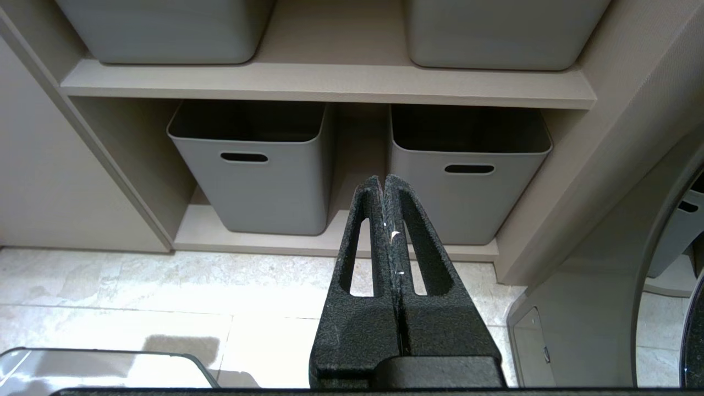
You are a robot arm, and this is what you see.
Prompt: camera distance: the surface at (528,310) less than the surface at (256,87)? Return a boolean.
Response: False

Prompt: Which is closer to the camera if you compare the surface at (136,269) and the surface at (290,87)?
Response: surface at (290,87)

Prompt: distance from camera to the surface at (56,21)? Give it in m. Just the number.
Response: 0.478

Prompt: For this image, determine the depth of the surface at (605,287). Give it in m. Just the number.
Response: 0.437

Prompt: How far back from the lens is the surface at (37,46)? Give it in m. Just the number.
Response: 0.453

